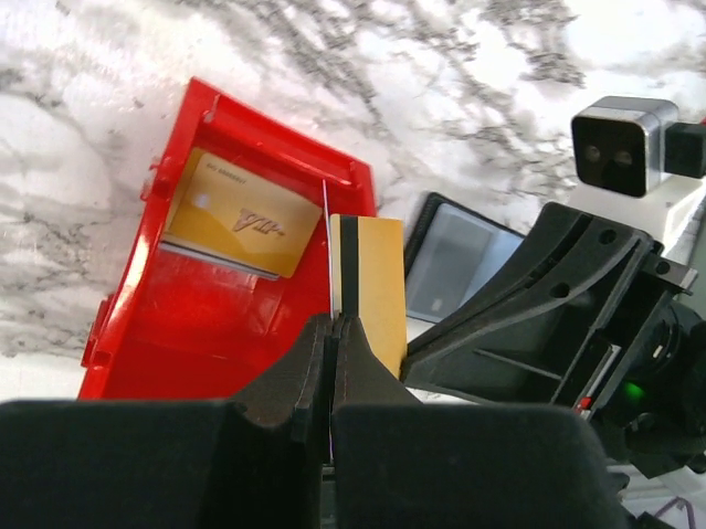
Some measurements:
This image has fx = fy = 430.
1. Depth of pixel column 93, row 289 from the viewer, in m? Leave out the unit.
0.27
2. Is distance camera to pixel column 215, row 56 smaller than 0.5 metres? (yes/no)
yes
